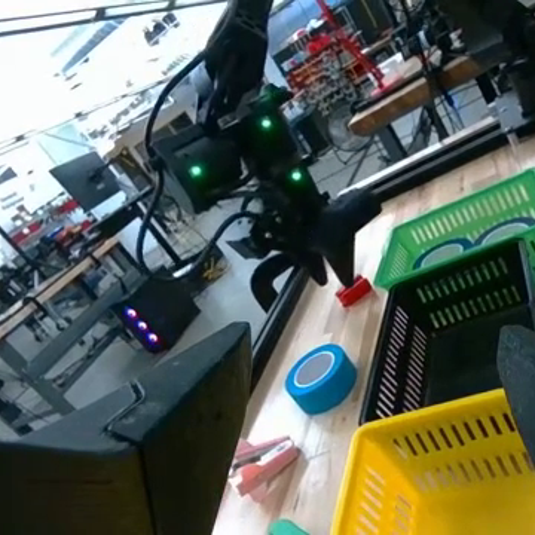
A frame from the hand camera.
1. How about the blue tape roll at column 321, row 378, does it exceed 130 millimetres across? (yes/no)
no
2. Estimate the real-world distance between the blue tape roll at column 321, row 378 and the green basket at column 508, row 201. In mm, please. Use a full sentence.
The distance from the blue tape roll at column 321, row 378 to the green basket at column 508, row 201 is 240 millimetres.
3. I'd like the distance from the camera to the green basket at column 508, row 201. In mm, please. Use a full sentence.
From the lens, the green basket at column 508, row 201 is about 454 millimetres away.
4. the yellow basket at column 440, row 477 or the black bin at column 454, row 305 nearer to camera
Use a full sentence.
Of the yellow basket at column 440, row 477 and the black bin at column 454, row 305, the lower depth value goes to the yellow basket.
